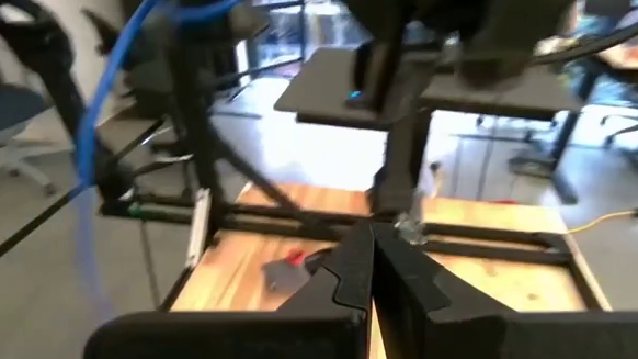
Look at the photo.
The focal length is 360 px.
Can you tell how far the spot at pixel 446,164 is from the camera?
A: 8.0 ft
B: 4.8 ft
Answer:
A
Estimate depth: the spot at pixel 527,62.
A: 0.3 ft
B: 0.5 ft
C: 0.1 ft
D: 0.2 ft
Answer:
B
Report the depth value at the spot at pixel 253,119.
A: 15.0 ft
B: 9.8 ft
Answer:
B
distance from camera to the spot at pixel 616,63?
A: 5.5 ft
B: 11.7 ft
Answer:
A
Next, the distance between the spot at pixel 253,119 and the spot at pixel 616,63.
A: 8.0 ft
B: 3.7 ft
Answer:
A
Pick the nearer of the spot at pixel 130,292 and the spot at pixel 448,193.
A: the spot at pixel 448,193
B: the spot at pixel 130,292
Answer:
B
